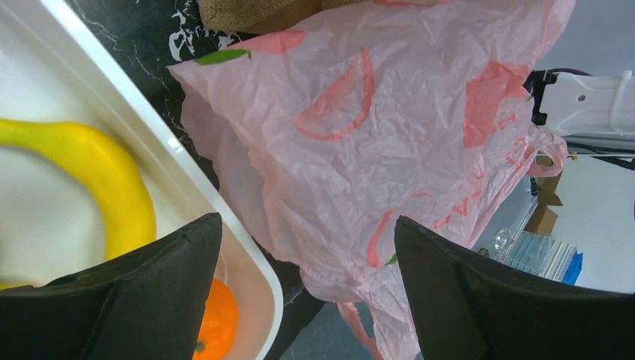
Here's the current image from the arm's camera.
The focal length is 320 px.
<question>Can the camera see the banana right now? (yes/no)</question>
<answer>yes</answer>
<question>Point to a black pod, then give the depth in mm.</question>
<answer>not found</answer>
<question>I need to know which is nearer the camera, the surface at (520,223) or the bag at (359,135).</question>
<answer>bag at (359,135)</answer>
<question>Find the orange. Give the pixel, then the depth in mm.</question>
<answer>(217,322), 237 mm</answer>
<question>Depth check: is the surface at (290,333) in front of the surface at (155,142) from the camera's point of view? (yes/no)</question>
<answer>no</answer>
